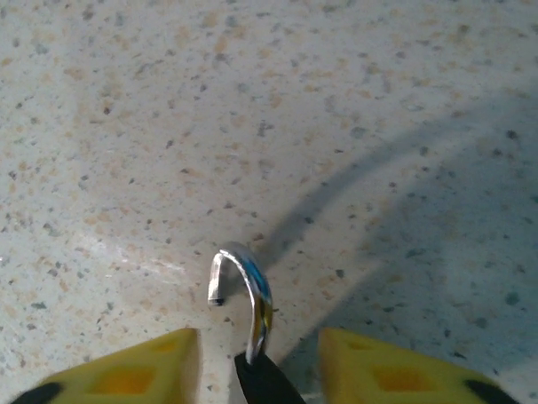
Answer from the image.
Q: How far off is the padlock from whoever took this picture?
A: 8.1cm
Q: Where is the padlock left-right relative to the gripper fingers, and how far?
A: right: 0.1cm
